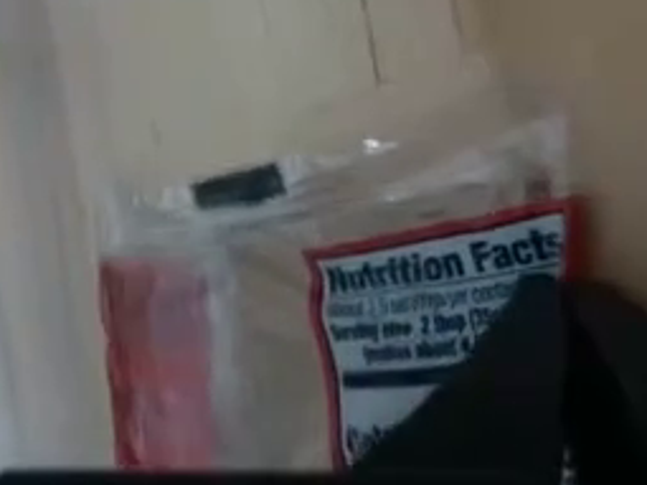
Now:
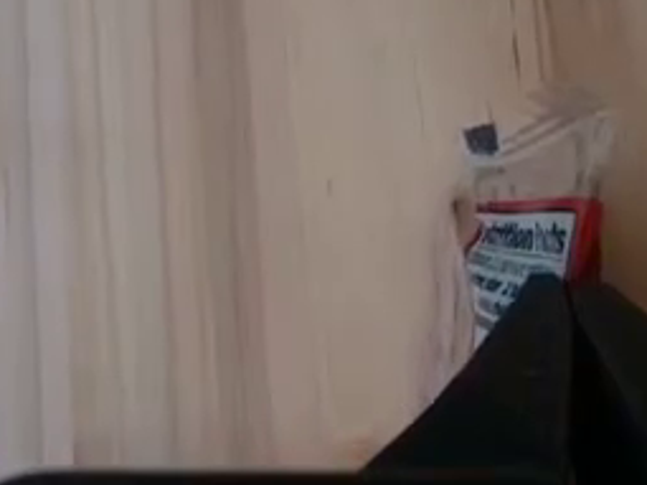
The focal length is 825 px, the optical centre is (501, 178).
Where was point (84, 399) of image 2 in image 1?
out of view
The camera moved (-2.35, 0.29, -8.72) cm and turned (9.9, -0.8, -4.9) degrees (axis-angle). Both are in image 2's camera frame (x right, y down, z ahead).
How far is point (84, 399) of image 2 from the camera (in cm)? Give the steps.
Match in image 1: out of view, so can't triangulate
Depth ~ 31.1 cm
